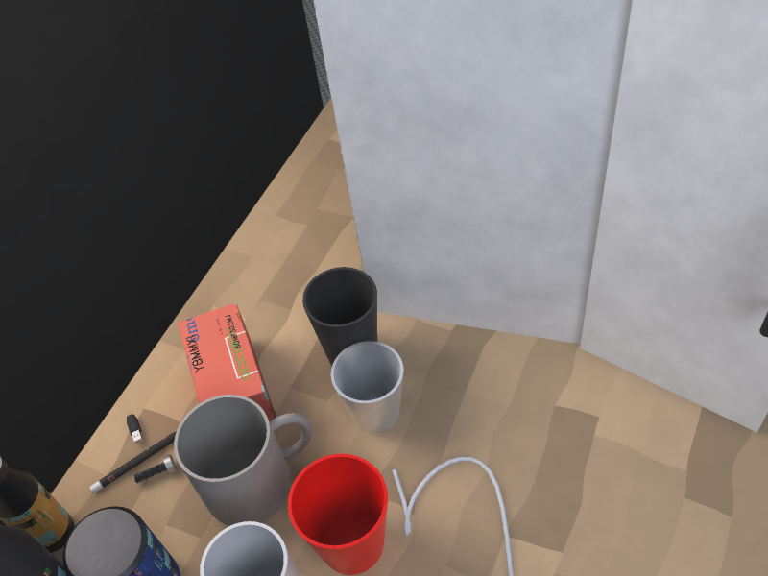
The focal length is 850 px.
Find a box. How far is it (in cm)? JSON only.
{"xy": [224, 357], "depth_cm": 88.1}
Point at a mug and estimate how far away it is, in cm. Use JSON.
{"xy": [229, 449], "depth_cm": 89.1}
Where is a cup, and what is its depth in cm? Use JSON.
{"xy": [341, 511], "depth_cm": 83.2}
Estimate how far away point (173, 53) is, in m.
1.327
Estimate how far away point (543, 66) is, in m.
0.663
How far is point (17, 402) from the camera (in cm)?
121.7
